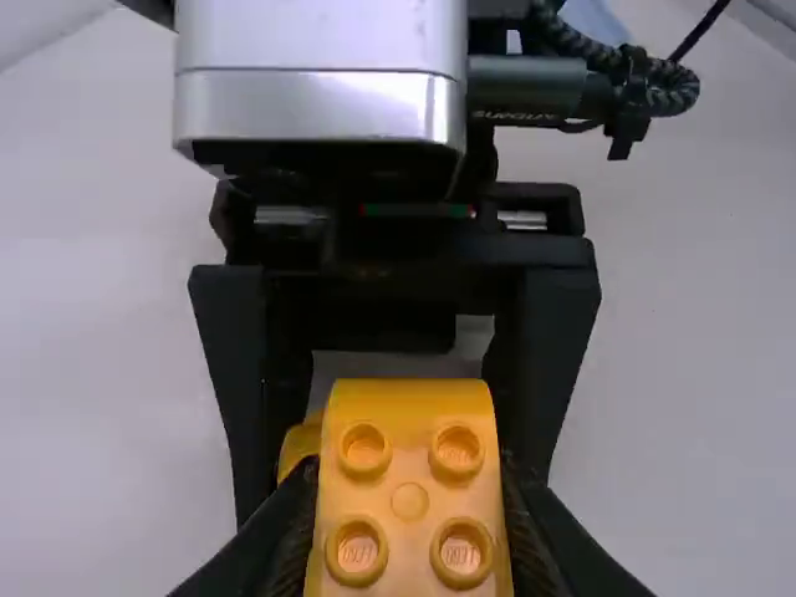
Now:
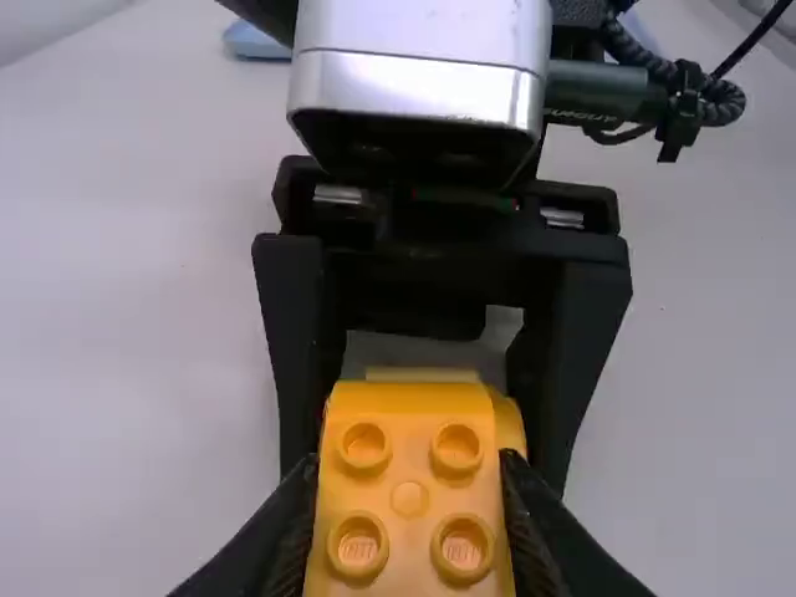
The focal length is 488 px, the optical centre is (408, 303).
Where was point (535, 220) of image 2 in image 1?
[493, 227]
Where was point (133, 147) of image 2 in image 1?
[80, 176]
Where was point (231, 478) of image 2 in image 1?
[188, 529]
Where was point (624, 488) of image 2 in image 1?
[610, 501]
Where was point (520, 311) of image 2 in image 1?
[491, 318]
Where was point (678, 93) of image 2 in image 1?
[624, 83]
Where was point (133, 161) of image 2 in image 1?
[80, 191]
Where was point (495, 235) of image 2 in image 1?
[446, 246]
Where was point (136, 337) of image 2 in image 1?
[83, 381]
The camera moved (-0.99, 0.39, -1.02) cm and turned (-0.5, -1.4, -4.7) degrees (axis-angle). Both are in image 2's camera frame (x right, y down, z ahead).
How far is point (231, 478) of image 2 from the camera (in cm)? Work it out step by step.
In image 1: (188, 529)
Lens distortion: small
Without the rotation = (188, 529) rotated by (0.5, 1.4, 4.7) degrees = (186, 503)
Shift in x = 186 − 231 = -45 px
Pixels from centre = 186 − 408 = -222 px
Depth = (focal length × move right − pixels from centre × move ahead) ÷ shift = (488 × (-0.99) − (-222) × (-1.02)) ÷ (-45) = (-483.12 − 226.44) ÷ (-45) = -709.56 ÷ (-45) = 15.8 cm
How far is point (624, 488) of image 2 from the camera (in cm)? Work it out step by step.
In image 1: (610, 501)
Lens distortion: small
Without the rotation = (610, 501) rotated by (0.5, 1.4, 4.7) degrees = (606, 514)
Shift in y = 514 − 488 = 26 px
Pixels from centre = 514 − 303 = 211 px
Depth = (focal length × move down − pixels from centre × move ahead) ÷ shift = (488 × 0.39 − 211 × (-1.02)) ÷ 26 = (190.32 − (-215.22)) ÷ 26 = 405.54 ÷ 26 = 15.6 cm
